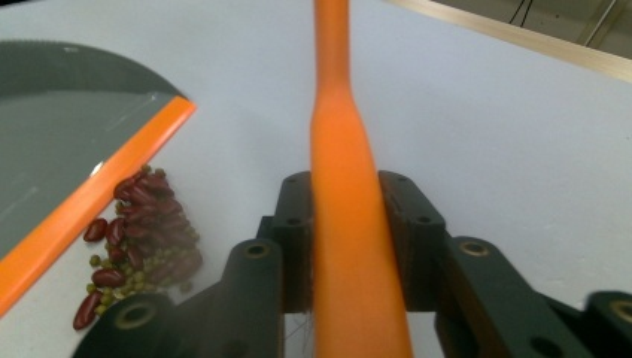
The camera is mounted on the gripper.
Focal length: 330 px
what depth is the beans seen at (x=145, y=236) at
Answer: Looks like 6.3 inches.
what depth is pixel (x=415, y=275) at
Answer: Looks like 3.0 inches.
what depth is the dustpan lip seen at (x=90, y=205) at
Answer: Looks like 7.1 inches.
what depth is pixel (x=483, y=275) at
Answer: Looks like 2.3 inches.
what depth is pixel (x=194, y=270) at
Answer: Looks like 6.1 inches.
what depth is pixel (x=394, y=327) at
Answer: Looks like 2.6 inches.
